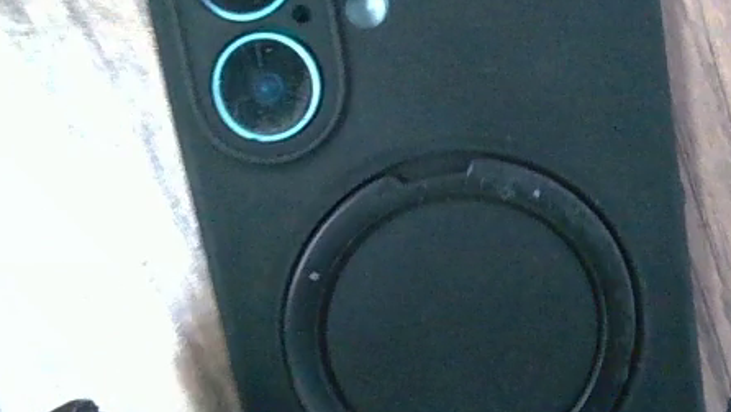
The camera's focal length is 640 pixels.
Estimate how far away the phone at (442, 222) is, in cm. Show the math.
Real size ≈ 7.5 cm
Opposite edges: (205, 248), (681, 197)
Size in pixels = √((681 - 205)² + (248 - 197)²) = 479 px
Depth = focal length · real size / size in pixels = 640 · 7.5 / 479 = 10.0 cm
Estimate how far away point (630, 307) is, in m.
0.102
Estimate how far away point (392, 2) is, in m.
0.094
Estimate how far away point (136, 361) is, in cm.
11.3
